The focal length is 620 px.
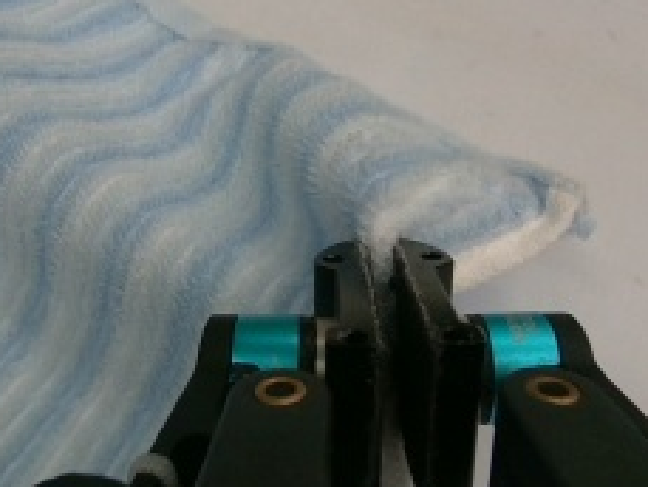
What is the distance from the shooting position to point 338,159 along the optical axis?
0.461ft

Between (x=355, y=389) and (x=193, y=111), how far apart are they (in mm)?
117

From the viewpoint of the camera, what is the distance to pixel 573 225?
6.42 inches

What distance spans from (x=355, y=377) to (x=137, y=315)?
6.7 cm

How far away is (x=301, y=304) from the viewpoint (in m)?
0.130

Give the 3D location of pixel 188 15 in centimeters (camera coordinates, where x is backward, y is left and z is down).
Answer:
(-20.3, 4.4, -7.4)

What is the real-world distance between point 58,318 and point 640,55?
0.188 m

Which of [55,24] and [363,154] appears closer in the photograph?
[363,154]

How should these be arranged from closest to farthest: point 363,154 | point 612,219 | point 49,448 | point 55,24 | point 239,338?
point 239,338, point 49,448, point 363,154, point 612,219, point 55,24

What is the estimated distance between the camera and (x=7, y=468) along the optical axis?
0.367ft

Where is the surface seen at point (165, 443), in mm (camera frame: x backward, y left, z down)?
(-67, 18, 22)

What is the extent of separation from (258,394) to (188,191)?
0.316ft

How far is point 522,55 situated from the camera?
198 millimetres

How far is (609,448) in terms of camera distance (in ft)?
0.196

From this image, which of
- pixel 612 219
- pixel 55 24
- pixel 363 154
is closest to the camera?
pixel 363 154

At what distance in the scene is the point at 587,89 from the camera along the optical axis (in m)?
0.191

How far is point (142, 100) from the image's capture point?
0.176m

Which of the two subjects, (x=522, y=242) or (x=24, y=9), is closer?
(x=522, y=242)

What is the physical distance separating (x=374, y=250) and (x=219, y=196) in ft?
0.164

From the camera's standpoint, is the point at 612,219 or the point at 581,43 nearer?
the point at 612,219

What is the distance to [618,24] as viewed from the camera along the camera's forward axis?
20.7 cm

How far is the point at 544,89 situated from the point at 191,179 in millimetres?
111

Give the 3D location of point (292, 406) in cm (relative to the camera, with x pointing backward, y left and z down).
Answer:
(-6.6, 0.3, 1.8)
